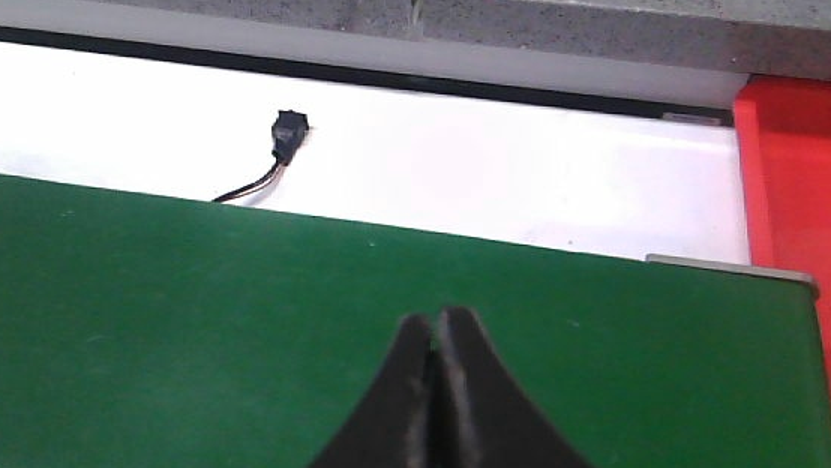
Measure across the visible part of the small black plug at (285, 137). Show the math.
Physical size ≈ 3.5 cm
Edges: (276, 156), (298, 113)
Size in the image = √((298 − 276)² + (156 − 113)²) = 48 px
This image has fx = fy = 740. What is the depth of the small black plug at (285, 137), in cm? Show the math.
Distance = focal length × physical size / size in the image = 740 × 3.5 / 48 = 54.0 cm
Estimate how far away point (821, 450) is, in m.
0.297
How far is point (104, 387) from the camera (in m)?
0.322
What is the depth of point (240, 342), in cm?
33.4
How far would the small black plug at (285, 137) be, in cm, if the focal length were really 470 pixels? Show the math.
Distance = focal length × physical size / size in the image = 470 × 3.5 / 48 = 34.3 cm
